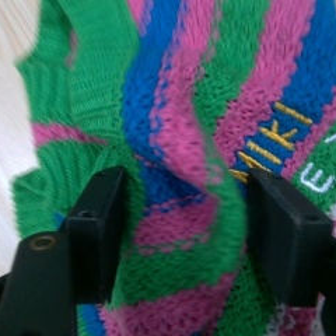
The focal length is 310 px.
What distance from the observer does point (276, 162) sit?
0.098 metres

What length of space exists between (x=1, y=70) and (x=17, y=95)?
0.017 meters

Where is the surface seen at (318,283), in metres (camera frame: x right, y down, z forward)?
(0.035, 0.027, 0.072)

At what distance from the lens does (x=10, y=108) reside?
14.3cm

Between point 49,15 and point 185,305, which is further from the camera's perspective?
point 49,15

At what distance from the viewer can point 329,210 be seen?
0.094 meters

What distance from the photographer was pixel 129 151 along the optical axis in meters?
0.095

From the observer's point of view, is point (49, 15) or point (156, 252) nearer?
point (156, 252)

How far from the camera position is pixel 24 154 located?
13.8 cm

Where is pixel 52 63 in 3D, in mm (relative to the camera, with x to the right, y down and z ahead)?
(-47, -42, 120)

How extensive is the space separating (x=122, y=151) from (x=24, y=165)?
0.064 metres

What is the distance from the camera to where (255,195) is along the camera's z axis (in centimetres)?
9.1

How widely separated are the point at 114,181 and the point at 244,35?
6.8 cm

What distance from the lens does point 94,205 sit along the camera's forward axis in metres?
0.074

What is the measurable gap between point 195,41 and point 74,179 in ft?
0.210

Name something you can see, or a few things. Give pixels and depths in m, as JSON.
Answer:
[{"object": "hat", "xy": [188, 161], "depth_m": 0.087}]

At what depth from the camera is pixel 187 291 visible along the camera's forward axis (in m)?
0.084

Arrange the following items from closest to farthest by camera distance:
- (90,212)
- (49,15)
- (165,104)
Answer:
(90,212) → (165,104) → (49,15)
